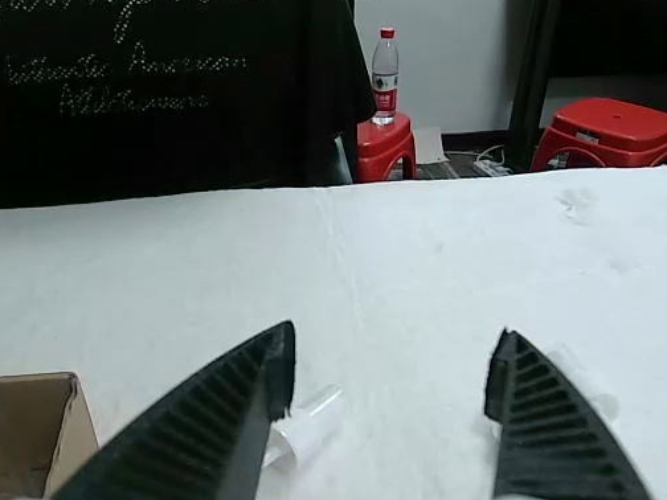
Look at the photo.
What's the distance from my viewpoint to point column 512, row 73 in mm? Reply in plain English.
The picture puts point column 512, row 73 at a depth of 2134 millimetres.
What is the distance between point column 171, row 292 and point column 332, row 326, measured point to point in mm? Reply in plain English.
The vector from point column 171, row 292 to point column 332, row 326 has a length of 119 millimetres.
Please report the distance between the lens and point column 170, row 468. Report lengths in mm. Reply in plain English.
The picture puts point column 170, row 468 at a depth of 90 millimetres.
